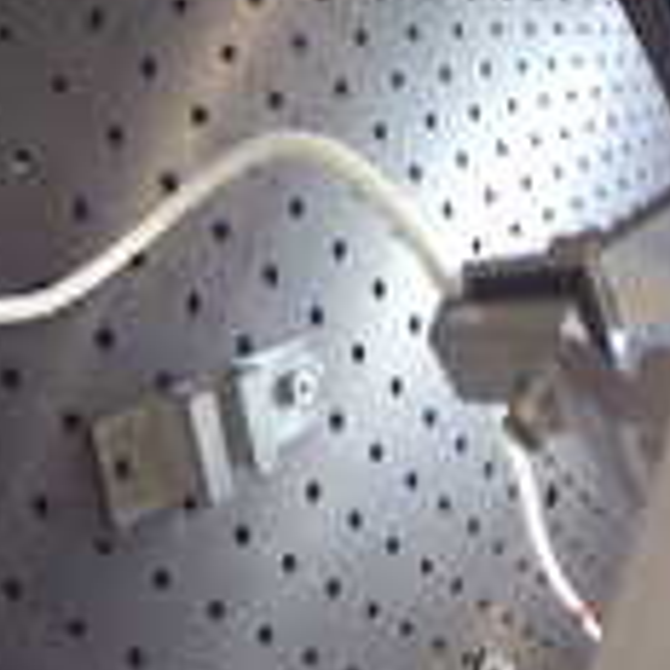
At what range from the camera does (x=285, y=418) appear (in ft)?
0.773

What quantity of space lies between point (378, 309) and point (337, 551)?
8.1cm

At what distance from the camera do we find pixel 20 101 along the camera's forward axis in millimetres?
181

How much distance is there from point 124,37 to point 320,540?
168 mm

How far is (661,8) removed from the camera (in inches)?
27.70

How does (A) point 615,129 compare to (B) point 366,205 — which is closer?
(B) point 366,205

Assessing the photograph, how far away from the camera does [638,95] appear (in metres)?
0.428

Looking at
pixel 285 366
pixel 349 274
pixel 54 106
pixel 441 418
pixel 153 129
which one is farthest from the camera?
pixel 441 418

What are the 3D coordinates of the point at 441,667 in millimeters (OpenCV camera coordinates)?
(54, 127, 288)

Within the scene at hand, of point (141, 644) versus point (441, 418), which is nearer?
point (141, 644)

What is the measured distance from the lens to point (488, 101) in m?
0.316

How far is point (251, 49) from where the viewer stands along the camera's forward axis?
23.3 centimetres

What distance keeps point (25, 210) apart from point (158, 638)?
123mm

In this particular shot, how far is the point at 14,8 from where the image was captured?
0.179 m

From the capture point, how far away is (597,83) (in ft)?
1.278

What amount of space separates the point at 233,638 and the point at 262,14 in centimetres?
18.9

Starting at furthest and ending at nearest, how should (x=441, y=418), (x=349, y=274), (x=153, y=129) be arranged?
(x=441, y=418) > (x=349, y=274) > (x=153, y=129)

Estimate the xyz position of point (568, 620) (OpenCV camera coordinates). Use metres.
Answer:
(0.150, 0.138, 0.355)

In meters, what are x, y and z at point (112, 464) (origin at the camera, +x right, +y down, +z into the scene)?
(-0.076, 0.033, 0.196)

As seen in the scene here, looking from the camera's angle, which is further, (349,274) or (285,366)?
(349,274)

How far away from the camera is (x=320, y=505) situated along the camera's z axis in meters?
0.248

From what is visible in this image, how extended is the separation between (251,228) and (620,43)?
342mm

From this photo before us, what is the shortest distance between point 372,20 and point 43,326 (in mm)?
179
